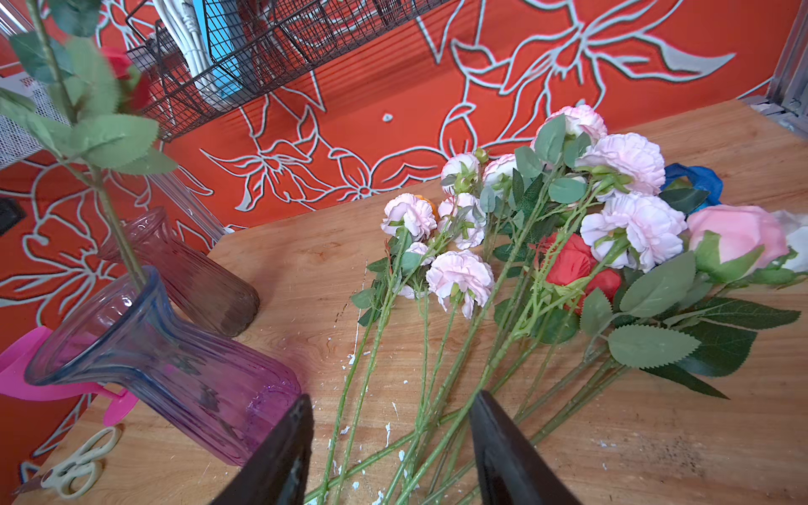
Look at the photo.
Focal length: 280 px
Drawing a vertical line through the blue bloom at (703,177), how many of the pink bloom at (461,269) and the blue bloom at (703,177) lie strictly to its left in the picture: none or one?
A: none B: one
B
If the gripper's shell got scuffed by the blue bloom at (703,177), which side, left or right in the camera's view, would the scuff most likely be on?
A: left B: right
B
